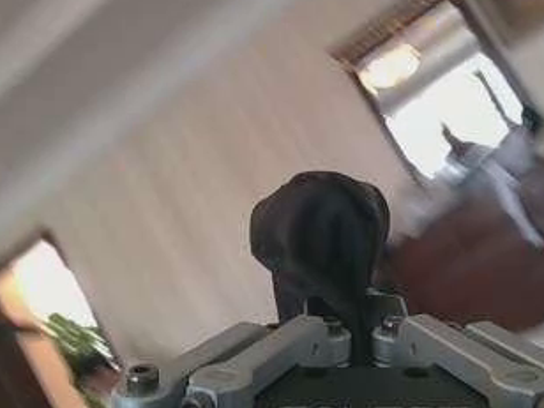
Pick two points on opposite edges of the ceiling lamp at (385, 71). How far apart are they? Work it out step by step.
Real size ≈ 31.7 cm
Opposite edges: (365, 85), (417, 51)
Apparent size = √((417 - 365)² + (85 - 51)²) = 62 px
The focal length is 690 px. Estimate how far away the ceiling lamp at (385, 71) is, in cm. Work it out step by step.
Depth = focal length · real size / apparent size = 690 · 31.7 / 62 = 352.8 cm
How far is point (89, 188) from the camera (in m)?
4.398
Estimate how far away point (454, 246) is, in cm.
311.3
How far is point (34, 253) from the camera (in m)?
4.631
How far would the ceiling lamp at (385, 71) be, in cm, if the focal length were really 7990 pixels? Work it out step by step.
Depth = focal length · real size / apparent size = 7990 · 31.7 / 62 = 4085.2 cm
